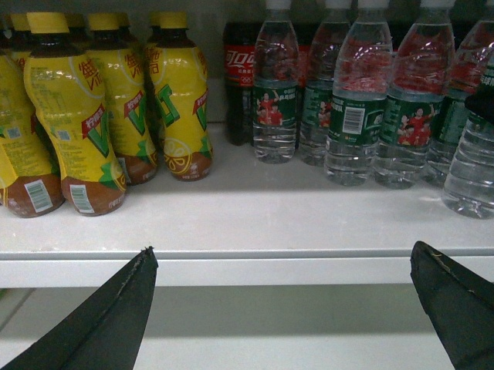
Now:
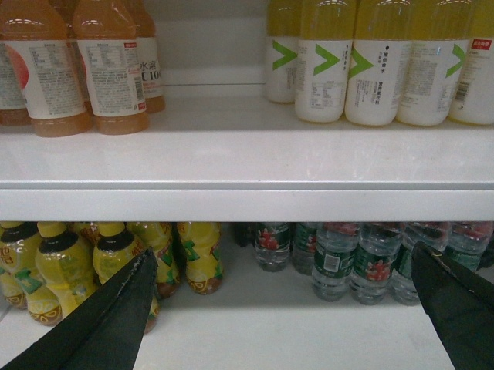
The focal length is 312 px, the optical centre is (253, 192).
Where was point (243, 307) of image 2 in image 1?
[237, 192]
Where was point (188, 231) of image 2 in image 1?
[163, 71]
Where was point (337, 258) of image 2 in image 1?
[361, 111]
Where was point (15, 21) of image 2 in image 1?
out of view
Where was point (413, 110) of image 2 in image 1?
out of view
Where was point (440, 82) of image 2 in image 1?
out of view
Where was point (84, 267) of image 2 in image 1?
[13, 96]
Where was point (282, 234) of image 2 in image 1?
[288, 104]
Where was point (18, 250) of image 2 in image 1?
out of view
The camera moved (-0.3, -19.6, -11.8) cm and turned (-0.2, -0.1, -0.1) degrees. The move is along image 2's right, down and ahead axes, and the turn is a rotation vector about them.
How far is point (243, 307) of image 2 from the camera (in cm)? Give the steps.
Match in image 1: (237, 192)
Lens distortion: small
Without the rotation = (237, 192) rotated by (0.2, 0.1, 0.1) degrees = (238, 191)
Parallax in y = 191 − 307 = -116 px
Pixels from centre = 191 − 192 = -1 px
Depth = (focal length × move down − pixels from centre × move ahead) / parallax = (312 × (-19.6) − (-1) × (-11.8)) / (-116) = (-6115.2 − 11.8) / (-116) = -6127 / (-116) = 52.8 cm
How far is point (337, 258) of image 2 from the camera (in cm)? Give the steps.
Match in image 1: (361, 111)
Lens distortion: small
Without the rotation = (361, 111) rotated by (0.2, 0.1, 0.1) degrees = (362, 110)
Parallax in y = 110 − 258 = -148 px
Pixels from centre = 110 − 192 = -82 px
Depth = (focal length × move down − pixels from centre × move ahead) / parallax = (312 × (-19.6) − (-82) × (-11.8)) / (-148) = (-6115.2 − 967.6) / (-148) = -7082.8 / (-148) = 47.9 cm
